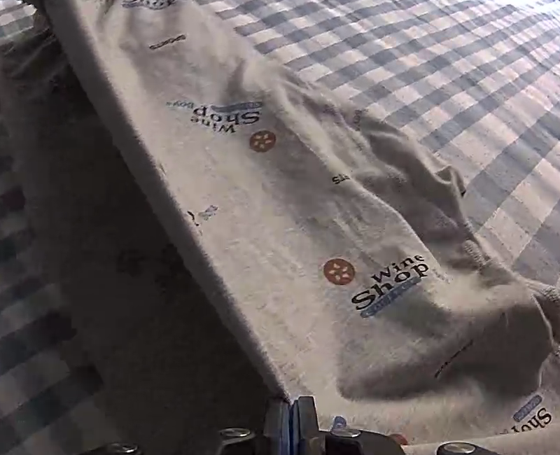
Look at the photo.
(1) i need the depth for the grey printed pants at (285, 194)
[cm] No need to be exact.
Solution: approximately 26 centimetres
